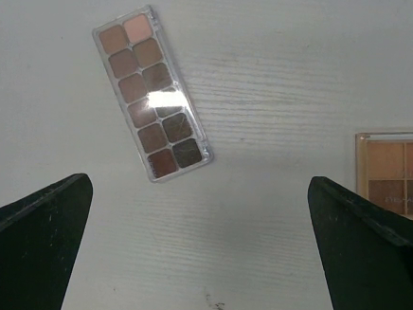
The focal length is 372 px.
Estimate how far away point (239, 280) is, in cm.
28.2
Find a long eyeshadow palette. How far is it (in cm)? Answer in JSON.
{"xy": [152, 93], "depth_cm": 28.6}
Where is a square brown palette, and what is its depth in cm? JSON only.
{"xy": [405, 177], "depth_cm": 26.5}
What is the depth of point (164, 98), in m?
0.285
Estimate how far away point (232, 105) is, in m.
0.283
